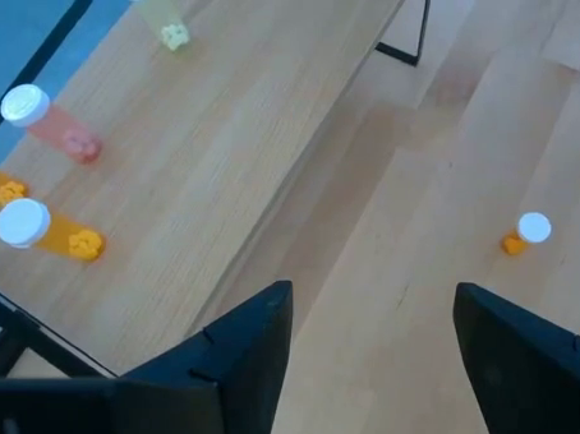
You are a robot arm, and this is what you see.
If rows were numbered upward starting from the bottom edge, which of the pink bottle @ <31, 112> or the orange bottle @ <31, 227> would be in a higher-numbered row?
the pink bottle
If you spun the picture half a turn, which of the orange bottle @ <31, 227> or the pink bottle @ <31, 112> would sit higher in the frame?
the orange bottle
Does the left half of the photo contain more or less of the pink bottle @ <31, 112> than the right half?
more
